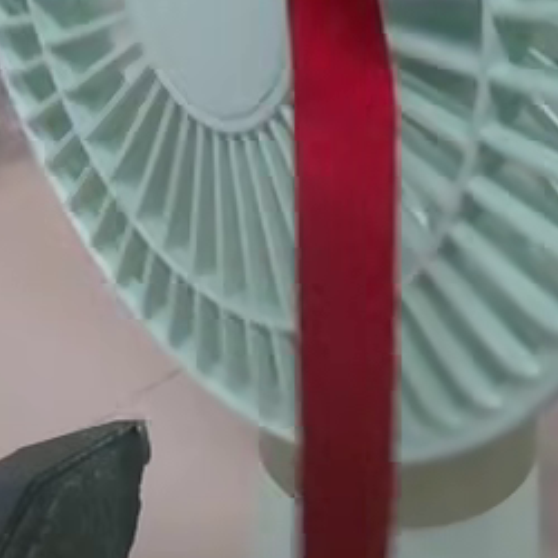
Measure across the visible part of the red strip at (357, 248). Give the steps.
Physical span ~ 1.1 cm
Edge pixels: (301, 250), (394, 248)
Span in pixels = sqrt((394 - 301)**2 + (250 - 248)**2) = 93 px
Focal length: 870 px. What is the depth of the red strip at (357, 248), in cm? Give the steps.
Distance = focal length * physical span / span in pixels = 870 * 1.1 / 93 = 10.3 cm
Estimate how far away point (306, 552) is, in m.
0.112
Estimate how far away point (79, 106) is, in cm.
15.4
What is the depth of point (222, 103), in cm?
13.5
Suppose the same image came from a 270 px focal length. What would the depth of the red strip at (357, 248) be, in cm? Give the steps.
Distance = focal length * physical span / span in pixels = 270 * 1.1 / 93 = 3.2 cm
